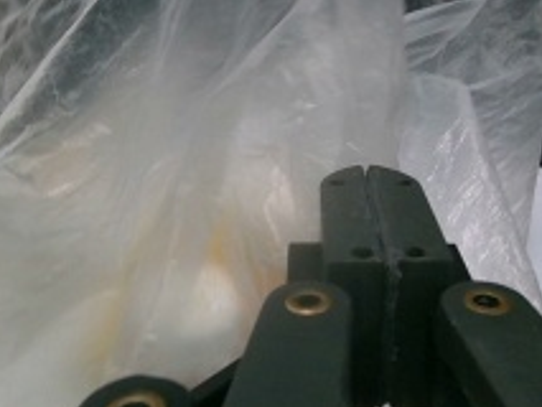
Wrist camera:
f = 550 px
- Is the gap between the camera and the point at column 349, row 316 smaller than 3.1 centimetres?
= no
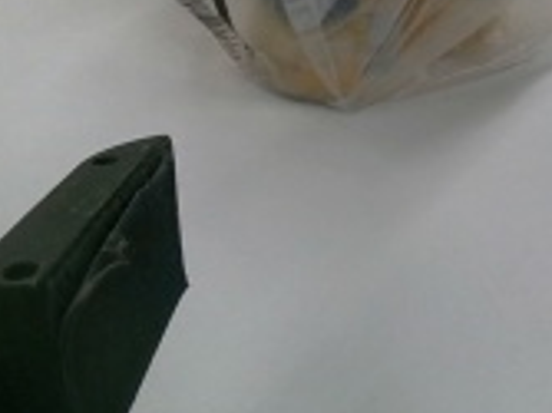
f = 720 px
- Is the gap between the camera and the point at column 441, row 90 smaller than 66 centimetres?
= yes
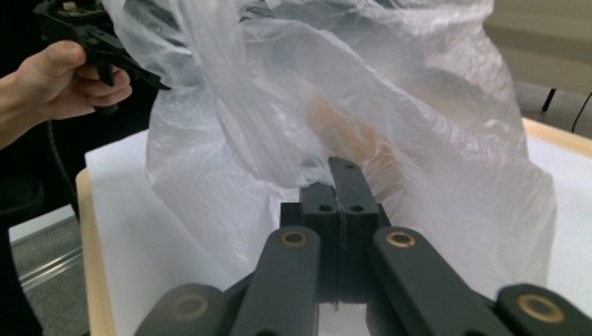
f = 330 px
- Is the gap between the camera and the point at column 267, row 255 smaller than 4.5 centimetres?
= no
